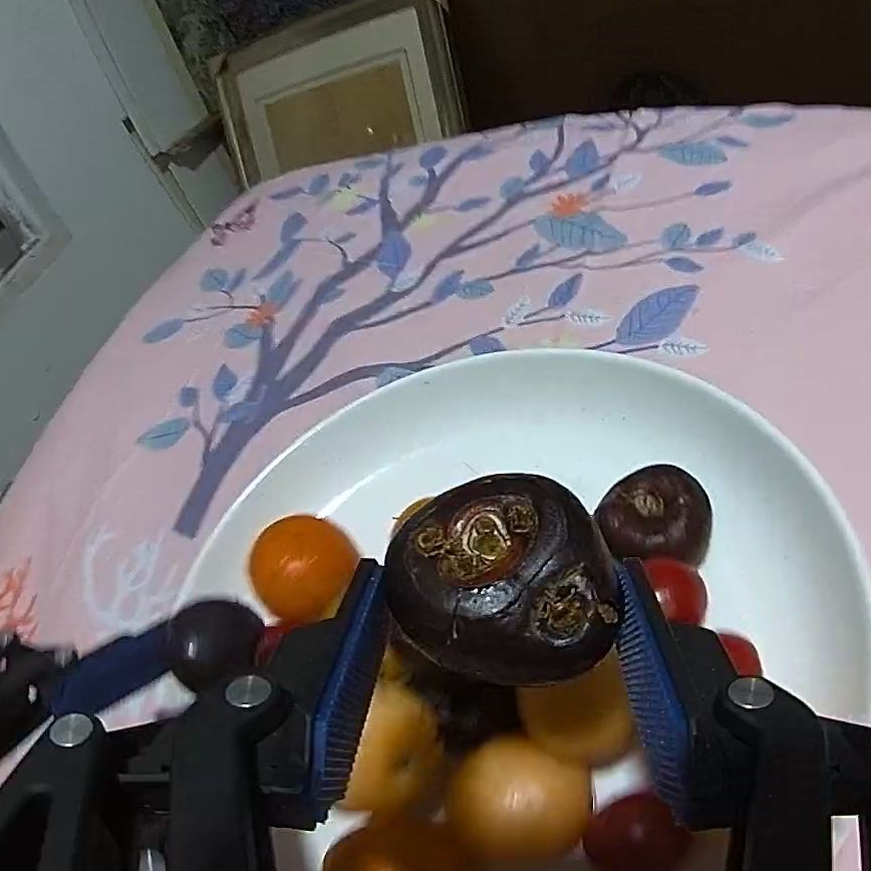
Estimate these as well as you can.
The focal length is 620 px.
If a horizontal line swept down the image from its top edge, which would it touch first, the orange at pixel (300,561) or the red cherry tomato at pixel (635,842)? the orange
Reading the image from its top edge downward, does the orange at pixel (300,561) come after the red cherry tomato at pixel (635,842)? no
Switching this landscape shot to portrait by rotating it 90 degrees to the right, is the dark purple fruit at pixel (501,570) above or below the red cherry tomato at pixel (635,842)? above
If you ran np.fliplr on the photo, which side would the orange at pixel (300,561) appear on, right or left? right
In the image, which direction should the orange at pixel (300,561) be nudged to increase its distance from the dark purple fruit at pixel (501,570), left or right? left
